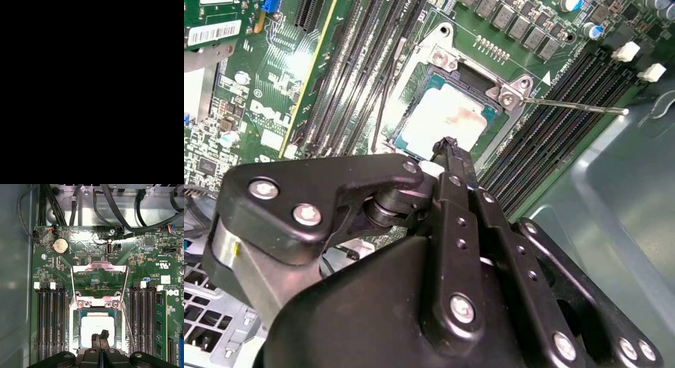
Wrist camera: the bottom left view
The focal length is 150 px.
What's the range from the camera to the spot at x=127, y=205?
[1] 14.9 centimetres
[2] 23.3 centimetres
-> 2
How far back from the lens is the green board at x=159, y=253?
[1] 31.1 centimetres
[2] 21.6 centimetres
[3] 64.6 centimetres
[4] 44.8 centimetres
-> 2
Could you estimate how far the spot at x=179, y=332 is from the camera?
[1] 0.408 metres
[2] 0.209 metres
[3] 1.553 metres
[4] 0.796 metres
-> 2
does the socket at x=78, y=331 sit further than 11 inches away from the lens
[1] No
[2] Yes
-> 1
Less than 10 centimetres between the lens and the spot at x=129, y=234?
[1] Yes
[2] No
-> 2
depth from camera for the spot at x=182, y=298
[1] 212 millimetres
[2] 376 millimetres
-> 1
